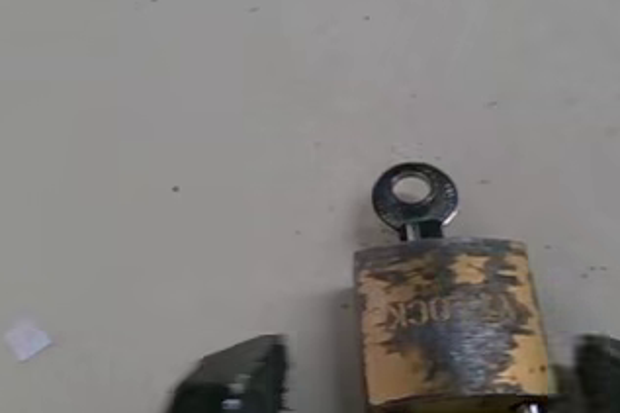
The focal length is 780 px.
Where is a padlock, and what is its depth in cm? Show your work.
Pixel: (452, 339)
Edge pixels: (364, 372), (546, 352)
Size in pixels = √((546 - 364)² + (372 - 352)²) = 183 px
True size ≈ 2.3 cm
Distance from the camera = focal length · true size / size in pixels = 780 · 2.3 / 183 = 9.8 cm
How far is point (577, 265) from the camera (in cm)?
11.2
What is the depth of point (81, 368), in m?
0.111
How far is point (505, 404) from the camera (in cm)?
9.6
